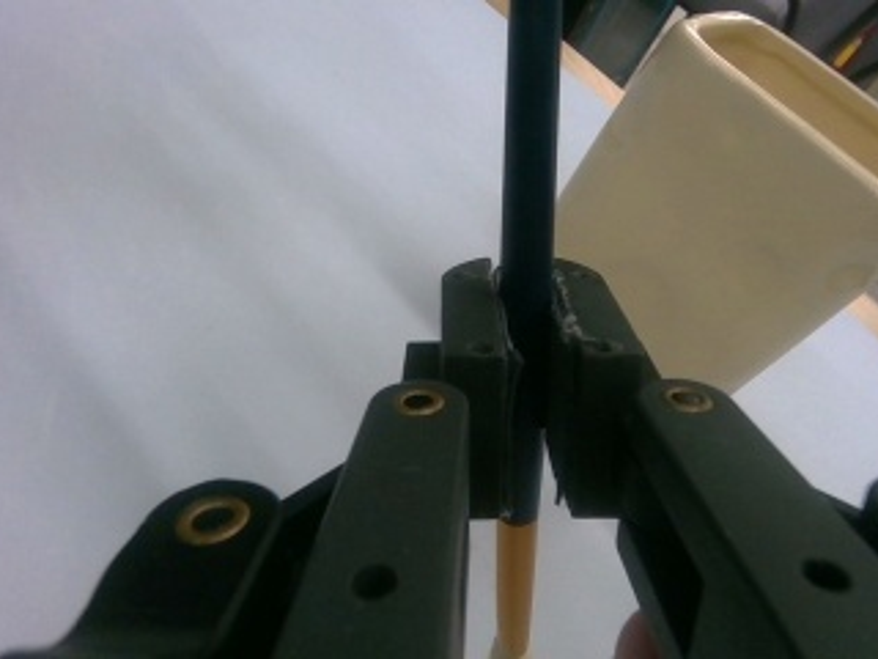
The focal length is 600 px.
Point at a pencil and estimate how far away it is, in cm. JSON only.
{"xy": [530, 166], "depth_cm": 9.5}
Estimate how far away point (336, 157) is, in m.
0.245
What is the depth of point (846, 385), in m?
0.298
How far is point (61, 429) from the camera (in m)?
0.139
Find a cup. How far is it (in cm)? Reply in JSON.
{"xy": [742, 207], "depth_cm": 15.1}
